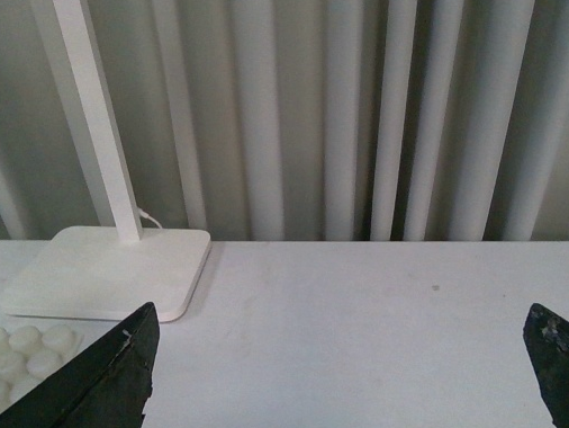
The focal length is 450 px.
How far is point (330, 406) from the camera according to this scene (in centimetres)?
38.3

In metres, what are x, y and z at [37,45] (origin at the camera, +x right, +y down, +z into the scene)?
(-0.299, -0.204, 0.546)

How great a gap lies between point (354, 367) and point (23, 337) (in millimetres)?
315

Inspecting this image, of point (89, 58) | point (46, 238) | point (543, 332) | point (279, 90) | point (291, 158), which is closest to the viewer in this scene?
point (543, 332)

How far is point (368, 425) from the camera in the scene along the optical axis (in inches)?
14.41

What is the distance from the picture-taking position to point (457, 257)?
22.56 inches

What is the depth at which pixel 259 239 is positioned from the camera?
653mm

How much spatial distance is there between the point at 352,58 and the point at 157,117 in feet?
0.857

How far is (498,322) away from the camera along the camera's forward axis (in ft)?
1.529

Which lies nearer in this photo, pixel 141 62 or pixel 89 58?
pixel 89 58

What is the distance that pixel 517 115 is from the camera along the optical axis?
543 mm

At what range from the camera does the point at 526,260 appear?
1.840 ft

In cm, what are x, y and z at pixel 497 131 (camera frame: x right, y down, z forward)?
(25.2, -9.8, 52.0)

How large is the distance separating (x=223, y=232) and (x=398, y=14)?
0.380 meters

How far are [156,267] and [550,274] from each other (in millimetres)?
478

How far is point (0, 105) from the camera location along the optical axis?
58.5 cm

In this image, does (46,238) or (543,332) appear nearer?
(543,332)

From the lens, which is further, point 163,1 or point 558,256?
point 558,256

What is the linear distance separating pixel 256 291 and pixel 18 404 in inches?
17.97

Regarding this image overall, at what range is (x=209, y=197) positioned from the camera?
643 millimetres

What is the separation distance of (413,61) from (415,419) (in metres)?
0.387

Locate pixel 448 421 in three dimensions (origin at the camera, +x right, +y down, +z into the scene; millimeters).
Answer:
(136, 172, 365)

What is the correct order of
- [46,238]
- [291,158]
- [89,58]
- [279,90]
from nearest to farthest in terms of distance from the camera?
1. [89,58]
2. [279,90]
3. [291,158]
4. [46,238]
